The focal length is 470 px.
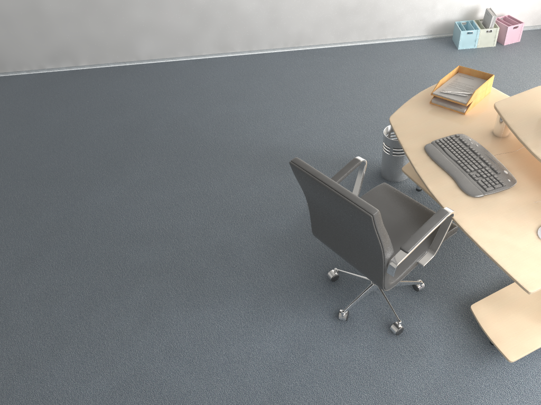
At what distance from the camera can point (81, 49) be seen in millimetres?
5366

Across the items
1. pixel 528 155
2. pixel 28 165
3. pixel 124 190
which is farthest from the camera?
pixel 28 165

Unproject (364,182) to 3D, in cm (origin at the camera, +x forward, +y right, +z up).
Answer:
(346, 69, 15)

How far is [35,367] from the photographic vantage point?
103 inches

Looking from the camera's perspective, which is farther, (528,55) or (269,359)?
(528,55)

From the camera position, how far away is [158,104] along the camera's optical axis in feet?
15.3

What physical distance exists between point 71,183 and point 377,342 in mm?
2755

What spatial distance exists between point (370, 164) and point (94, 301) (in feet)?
7.19

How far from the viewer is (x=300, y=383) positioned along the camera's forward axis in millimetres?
2382

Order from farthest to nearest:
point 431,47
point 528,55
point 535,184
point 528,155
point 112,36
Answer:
point 112,36 → point 431,47 → point 528,55 → point 528,155 → point 535,184

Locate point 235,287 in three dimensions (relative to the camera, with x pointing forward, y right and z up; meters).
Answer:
(2.88, -0.21, -0.52)

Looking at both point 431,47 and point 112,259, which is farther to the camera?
point 431,47

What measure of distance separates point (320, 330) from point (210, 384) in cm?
66

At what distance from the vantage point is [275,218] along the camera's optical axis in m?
3.29

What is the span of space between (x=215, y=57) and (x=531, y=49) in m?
3.28

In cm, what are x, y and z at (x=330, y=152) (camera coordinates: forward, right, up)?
(377, 48, 40)

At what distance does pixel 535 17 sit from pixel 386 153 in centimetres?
298

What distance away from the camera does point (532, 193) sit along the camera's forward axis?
2.17 meters

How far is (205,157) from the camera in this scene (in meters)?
3.92

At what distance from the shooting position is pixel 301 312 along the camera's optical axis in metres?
2.69

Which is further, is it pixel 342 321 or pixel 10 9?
pixel 10 9

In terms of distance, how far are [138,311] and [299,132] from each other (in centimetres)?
203

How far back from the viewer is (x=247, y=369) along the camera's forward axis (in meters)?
2.47
